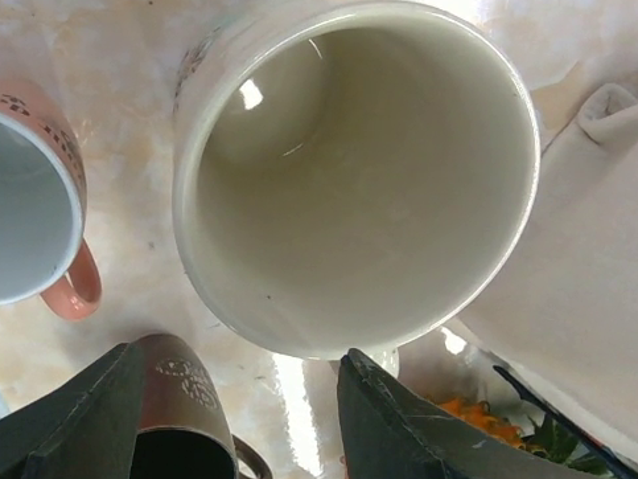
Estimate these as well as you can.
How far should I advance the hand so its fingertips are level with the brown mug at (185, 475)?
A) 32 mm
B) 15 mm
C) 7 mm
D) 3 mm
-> A
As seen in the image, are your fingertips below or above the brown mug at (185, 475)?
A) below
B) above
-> B
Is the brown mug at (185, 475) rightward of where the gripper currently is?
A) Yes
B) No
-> B
